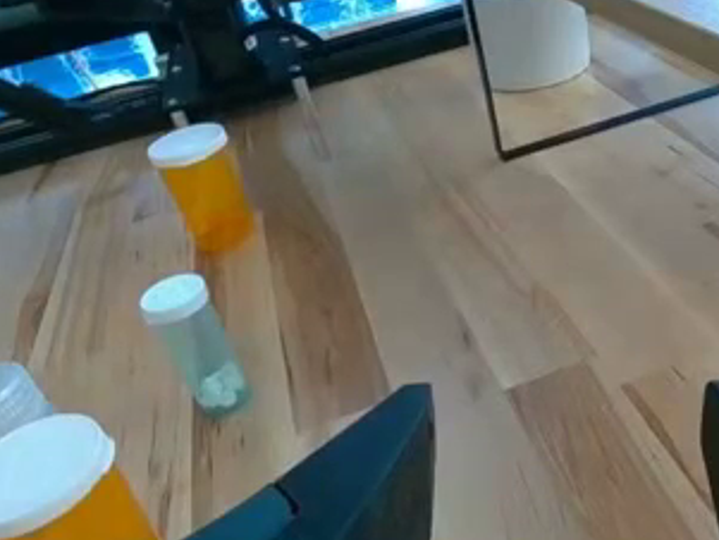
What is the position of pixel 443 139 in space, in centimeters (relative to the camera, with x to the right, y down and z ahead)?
(6.2, -9.3, 55.5)

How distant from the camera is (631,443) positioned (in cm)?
27.6

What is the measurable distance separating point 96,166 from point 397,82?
25.9 cm

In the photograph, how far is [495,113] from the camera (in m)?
0.57

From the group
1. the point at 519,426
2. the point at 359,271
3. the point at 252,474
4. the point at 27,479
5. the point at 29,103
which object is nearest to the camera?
the point at 27,479

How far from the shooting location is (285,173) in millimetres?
577

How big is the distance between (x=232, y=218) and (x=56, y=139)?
0.979 ft

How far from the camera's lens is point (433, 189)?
19.43 inches

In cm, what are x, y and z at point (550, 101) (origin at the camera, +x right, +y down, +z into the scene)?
(14.2, -12.5, 56.0)

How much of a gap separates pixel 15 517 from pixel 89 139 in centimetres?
53.0

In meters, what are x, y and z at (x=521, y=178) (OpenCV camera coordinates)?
(0.102, -0.057, 0.474)

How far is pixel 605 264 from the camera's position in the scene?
0.37 m

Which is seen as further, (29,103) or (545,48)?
(29,103)

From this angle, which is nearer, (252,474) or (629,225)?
(252,474)

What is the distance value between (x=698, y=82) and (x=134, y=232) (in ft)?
1.32

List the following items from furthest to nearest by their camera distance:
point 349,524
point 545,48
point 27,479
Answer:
point 545,48
point 27,479
point 349,524

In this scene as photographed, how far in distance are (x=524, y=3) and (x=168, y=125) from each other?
13.22 inches

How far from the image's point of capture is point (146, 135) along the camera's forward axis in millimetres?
723

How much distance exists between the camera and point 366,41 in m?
0.75

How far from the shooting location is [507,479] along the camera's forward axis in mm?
281

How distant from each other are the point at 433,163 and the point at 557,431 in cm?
26.9

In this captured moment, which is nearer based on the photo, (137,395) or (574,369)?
(574,369)

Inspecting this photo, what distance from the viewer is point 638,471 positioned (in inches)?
10.44
